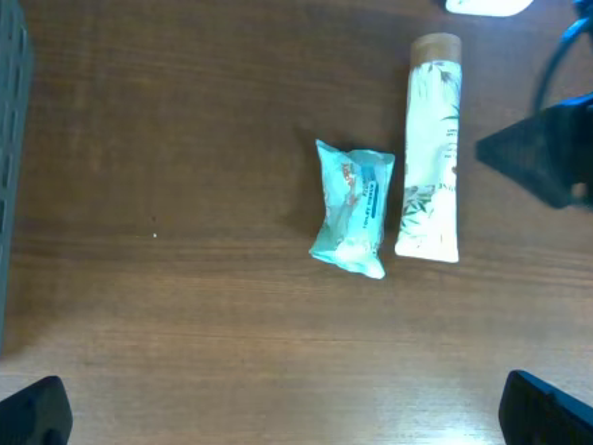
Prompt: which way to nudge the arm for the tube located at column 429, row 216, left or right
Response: right

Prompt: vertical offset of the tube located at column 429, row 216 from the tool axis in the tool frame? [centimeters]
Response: 8.1 down

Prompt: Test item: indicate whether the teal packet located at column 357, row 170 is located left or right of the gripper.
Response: right

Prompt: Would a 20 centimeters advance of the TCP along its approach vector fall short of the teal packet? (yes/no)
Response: yes

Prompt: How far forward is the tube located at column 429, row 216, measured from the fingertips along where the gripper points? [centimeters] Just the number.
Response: 30.0

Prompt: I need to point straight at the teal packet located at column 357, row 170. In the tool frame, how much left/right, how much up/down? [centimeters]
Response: 6.2 to the right, then 4.4 down

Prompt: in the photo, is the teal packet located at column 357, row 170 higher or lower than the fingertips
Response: higher

